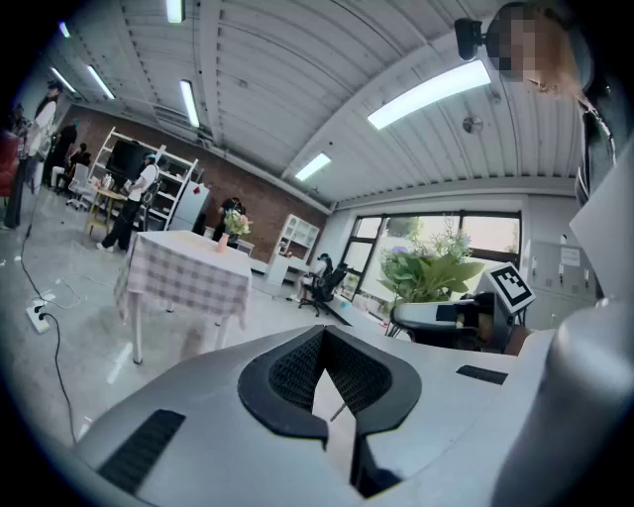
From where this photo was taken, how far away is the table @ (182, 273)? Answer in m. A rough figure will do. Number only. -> 0.5
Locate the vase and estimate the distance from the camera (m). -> (223, 242), 0.9 m
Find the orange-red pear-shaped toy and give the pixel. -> orange-red pear-shaped toy not found
